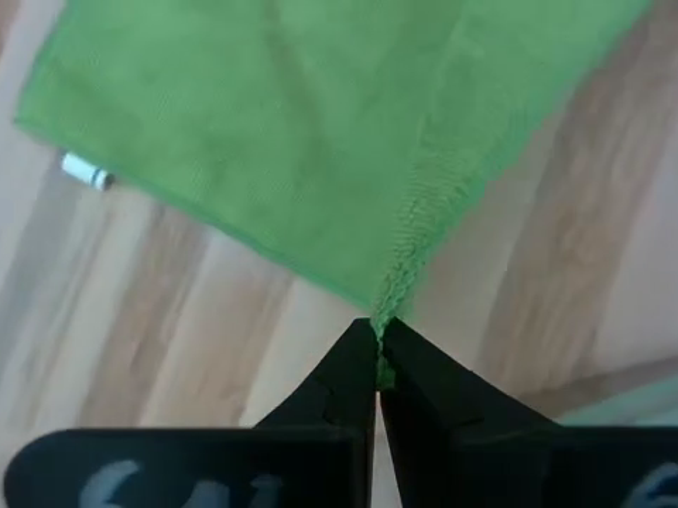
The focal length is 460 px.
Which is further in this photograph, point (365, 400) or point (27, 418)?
point (27, 418)

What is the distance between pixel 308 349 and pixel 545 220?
0.122 metres

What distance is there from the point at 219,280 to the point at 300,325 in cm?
4.3

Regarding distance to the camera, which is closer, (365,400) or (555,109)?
(365,400)

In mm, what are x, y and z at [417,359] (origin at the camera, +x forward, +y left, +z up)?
(80, -14, -18)

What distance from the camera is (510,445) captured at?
0.042 m

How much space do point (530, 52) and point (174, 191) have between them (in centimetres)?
17.3

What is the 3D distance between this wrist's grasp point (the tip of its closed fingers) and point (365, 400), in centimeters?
4.4

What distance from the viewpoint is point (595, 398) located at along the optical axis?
20.3 centimetres

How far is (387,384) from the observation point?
0.288 feet

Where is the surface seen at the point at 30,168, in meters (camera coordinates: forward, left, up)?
(0.217, 0.150, 0.041)

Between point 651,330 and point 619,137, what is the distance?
0.088m

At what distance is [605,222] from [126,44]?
0.238m

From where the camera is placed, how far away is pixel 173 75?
216 mm

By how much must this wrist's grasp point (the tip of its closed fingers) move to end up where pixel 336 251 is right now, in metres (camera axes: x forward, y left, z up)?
(0.101, 0.009, 0.021)

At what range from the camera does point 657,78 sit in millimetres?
206

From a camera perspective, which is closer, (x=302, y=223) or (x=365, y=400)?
(x=365, y=400)

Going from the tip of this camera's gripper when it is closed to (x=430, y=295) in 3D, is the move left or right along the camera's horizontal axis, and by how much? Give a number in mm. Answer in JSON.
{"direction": "right", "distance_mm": 33}

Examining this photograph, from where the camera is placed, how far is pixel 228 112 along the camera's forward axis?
0.214m

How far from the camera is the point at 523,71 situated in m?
0.203

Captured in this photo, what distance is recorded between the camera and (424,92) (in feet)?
0.688

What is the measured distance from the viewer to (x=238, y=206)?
0.699 feet

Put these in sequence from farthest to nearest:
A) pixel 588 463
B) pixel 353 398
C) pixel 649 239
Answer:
pixel 649 239, pixel 353 398, pixel 588 463

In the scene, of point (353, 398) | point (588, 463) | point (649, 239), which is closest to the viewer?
point (588, 463)

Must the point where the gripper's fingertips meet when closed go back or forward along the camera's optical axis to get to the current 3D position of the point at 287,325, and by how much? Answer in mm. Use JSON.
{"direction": "forward", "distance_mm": 101}

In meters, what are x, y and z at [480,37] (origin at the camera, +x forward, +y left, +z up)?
(0.207, -0.064, 0.098)

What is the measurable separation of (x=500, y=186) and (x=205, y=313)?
14.8cm
